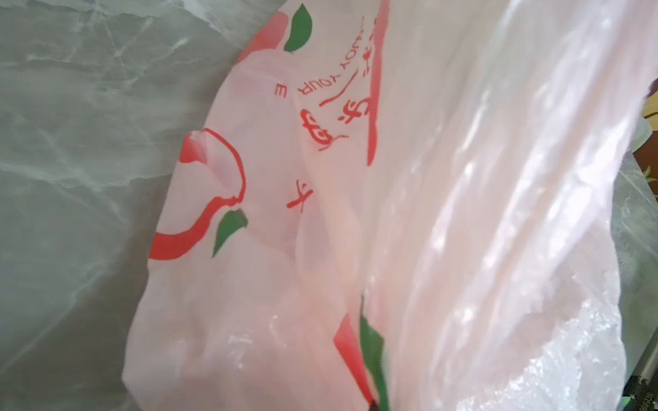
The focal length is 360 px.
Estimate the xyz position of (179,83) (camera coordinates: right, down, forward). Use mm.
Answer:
(-70, -55, 190)

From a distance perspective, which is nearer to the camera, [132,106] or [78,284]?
[78,284]

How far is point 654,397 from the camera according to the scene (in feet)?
0.82

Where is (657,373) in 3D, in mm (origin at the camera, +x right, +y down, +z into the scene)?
(290, 139, 269)

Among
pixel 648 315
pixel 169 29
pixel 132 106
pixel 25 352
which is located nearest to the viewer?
pixel 25 352

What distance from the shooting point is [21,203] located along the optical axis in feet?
0.49

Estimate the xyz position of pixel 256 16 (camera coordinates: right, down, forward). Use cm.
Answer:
(-4.0, -10.3, 22.4)

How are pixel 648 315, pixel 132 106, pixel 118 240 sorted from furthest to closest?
pixel 648 315 → pixel 132 106 → pixel 118 240

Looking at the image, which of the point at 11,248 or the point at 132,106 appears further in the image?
the point at 132,106

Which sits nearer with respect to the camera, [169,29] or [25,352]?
[25,352]

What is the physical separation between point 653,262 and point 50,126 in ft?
1.65

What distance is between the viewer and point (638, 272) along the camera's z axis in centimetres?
31.8

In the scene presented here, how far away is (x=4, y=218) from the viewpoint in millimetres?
146

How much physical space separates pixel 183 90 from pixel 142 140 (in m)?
0.03

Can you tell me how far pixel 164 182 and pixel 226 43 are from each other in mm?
83

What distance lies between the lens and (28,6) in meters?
0.17

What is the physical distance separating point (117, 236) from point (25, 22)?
0.09 m

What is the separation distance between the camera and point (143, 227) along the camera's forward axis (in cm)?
16.1

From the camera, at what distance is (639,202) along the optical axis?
1.209ft

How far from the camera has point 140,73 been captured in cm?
18.4

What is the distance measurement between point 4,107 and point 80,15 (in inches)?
2.07

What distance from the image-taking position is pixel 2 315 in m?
0.14

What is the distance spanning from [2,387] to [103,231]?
0.05 metres
